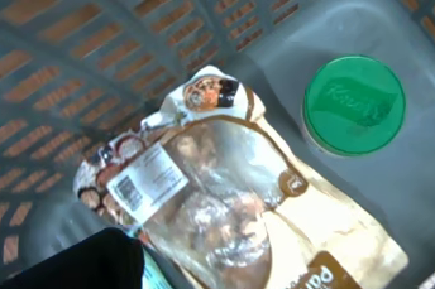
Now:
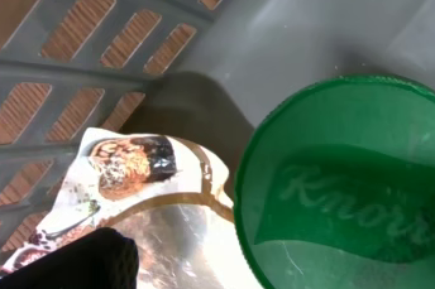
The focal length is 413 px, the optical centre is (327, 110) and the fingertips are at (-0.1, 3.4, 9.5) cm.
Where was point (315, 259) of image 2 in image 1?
[337, 117]
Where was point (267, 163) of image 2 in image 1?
[326, 79]
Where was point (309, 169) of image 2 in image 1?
[338, 85]
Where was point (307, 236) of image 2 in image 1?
[333, 111]
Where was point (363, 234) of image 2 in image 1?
[354, 113]
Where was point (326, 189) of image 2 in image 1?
[343, 94]
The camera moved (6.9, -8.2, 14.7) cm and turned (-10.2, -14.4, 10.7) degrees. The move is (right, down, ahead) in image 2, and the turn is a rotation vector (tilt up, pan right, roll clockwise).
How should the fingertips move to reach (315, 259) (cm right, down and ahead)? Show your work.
Same point in image 1: (337, 117)
Lens distortion: small
Corrected for the turn = (337, 117) rotated by (10.2, 14.4, -10.7) degrees = (438, 30)
Parallax in y = 30 − 259 = -229 px
Pixels from centre = 30 − 110 = -80 px
Depth = (focal length × move down − pixels from centre × move ahead) / parallax = (413 × (-8.2) − (-80) × 14.7) / (-229) = (-3386.6 − (-1176)) / (-229) = -2210.6 / (-229) = 9.7 cm
Right of the camera = (x − centre x) × depth / focal length = (315 − 327) × 9.7 / 413 = -0.3 cm
Down from the camera = (y − centre y) × depth / focal length = (259 − 110) × 9.7 / 413 = 3.5 cm
Offset = (right, down, depth) − fingertips = (-0.3, 3.5, 9.7) − (-0.1, 3.4, 9.5) = (-0.2, 0.1, 0.2) cm
Between the fingers? yes
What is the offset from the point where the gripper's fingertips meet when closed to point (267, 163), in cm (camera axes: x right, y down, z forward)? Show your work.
Same point in image 1: (326, 79)
Lens distortion: small
Corrected for the turn = (326, 79) rotated by (10.2, 14.4, -10.7) degrees = (420, -8)
Parallax in y = -8 − 163 = -171 px
Pixels from centre = -8 − 110 = -118 px
Depth = (focal length × move down − pixels from centre × move ahead) / parallax = (413 × (-8.2) − (-118) × 14.7) / (-171) = (-3386.6 − (-1734.6)) / (-171) = -1652 / (-171) = 9.7 cm
Right of the camera = (x − centre x) × depth / focal length = (267 − 327) × 9.7 / 413 = -1.4 cm
Down from the camera = (y − centre y) × depth / focal length = (163 − 110) × 9.7 / 413 = 1.2 cm
Offset = (right, down, depth) − fingertips = (-1.4, 1.2, 9.7) − (-0.1, 3.4, 9.5) = (-1.3, -2.2, 0.2) cm
Between the fingers? no
